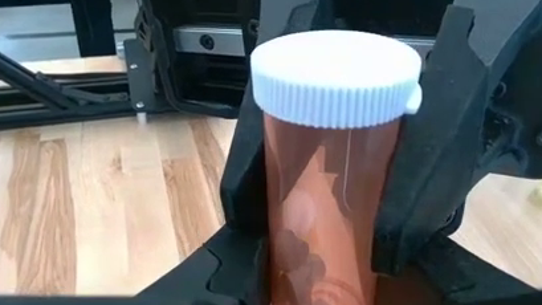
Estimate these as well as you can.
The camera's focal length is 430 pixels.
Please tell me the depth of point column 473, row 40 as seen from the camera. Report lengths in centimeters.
It's roughly 8.6 centimeters from the lens.

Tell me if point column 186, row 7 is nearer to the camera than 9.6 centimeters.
no

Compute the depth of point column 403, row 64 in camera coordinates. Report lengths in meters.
Point column 403, row 64 sits about 0.071 meters away.

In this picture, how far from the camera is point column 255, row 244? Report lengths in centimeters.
It's 7.8 centimeters away.

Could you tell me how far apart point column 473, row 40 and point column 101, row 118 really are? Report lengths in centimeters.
I get 53.6 centimeters.

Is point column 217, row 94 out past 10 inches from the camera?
no

